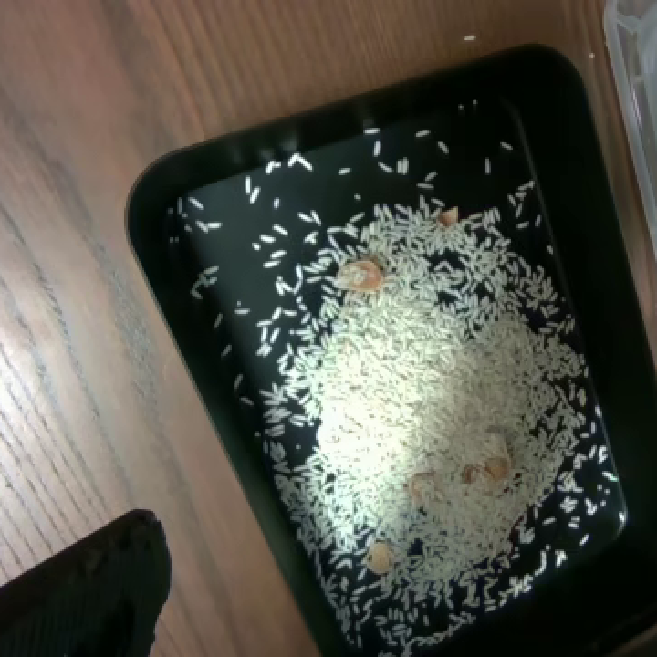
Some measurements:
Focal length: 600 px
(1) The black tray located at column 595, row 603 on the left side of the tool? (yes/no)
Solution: no
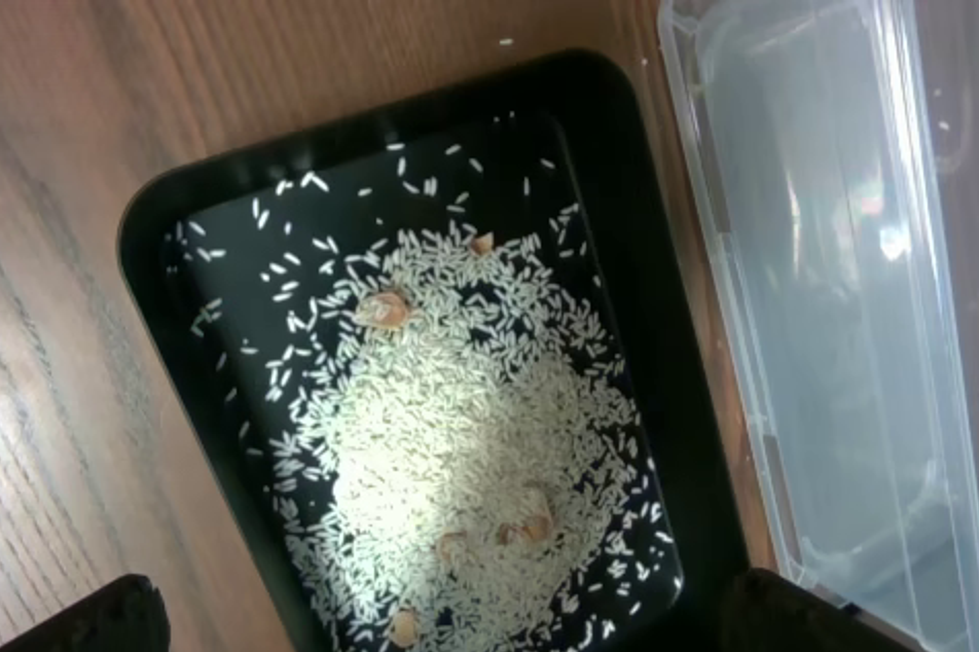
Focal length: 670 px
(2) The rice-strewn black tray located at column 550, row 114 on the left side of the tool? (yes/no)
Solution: no
